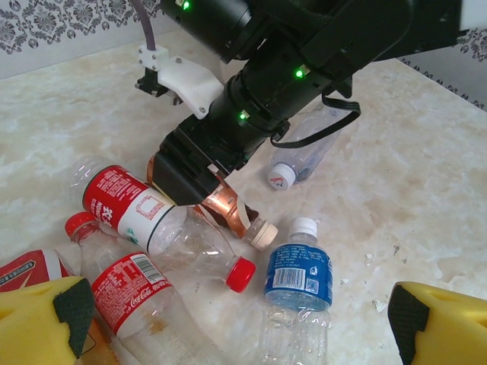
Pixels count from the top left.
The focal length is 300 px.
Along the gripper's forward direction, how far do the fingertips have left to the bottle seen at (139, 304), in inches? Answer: approx. 4.3 inches
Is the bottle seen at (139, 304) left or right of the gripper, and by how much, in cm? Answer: left 8.3 centimetres
